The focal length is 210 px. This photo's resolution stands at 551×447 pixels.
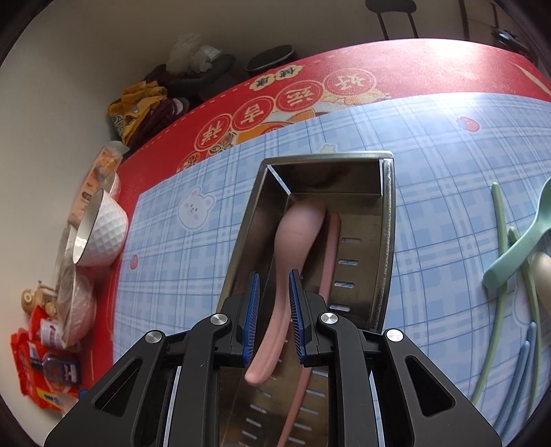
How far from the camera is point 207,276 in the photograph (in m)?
0.191

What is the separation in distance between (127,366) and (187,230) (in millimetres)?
196

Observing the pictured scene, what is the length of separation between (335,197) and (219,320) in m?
0.126

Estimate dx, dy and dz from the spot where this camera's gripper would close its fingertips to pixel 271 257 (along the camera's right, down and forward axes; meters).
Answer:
(-0.001, -0.014, 0.037)

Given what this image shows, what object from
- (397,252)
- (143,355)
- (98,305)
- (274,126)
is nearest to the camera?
(143,355)

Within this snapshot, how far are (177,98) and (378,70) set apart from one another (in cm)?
71.9

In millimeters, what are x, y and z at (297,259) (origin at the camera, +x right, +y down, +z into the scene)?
(18, 21, 143)

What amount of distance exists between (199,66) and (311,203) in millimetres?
868

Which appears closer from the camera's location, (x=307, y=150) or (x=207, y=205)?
(x=307, y=150)

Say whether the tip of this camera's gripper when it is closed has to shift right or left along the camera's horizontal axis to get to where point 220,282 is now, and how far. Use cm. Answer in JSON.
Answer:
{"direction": "left", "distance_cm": 4.6}

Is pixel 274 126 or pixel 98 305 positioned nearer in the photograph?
pixel 274 126

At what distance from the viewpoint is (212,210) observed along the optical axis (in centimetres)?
22.3

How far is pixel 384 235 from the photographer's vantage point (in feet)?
0.322

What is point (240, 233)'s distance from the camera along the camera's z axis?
14.0cm

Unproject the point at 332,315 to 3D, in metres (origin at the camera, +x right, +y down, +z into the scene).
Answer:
(0.024, 0.035, 0.077)

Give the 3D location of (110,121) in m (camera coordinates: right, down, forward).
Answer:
(-0.682, -0.453, 0.616)

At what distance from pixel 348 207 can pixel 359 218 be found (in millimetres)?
12

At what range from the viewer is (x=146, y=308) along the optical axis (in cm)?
21.6

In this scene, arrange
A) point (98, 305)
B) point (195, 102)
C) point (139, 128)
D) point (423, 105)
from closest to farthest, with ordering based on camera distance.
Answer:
1. point (423, 105)
2. point (98, 305)
3. point (139, 128)
4. point (195, 102)

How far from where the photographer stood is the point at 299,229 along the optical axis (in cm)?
14.5

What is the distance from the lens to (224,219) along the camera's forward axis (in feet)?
0.690

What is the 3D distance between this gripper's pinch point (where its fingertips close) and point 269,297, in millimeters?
31

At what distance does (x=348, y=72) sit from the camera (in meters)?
0.226

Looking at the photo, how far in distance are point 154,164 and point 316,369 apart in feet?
1.388

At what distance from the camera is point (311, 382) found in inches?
4.52

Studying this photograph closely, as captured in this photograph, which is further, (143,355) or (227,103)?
(227,103)

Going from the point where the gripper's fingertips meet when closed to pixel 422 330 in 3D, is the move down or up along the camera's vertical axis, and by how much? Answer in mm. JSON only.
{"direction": "down", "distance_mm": 28}
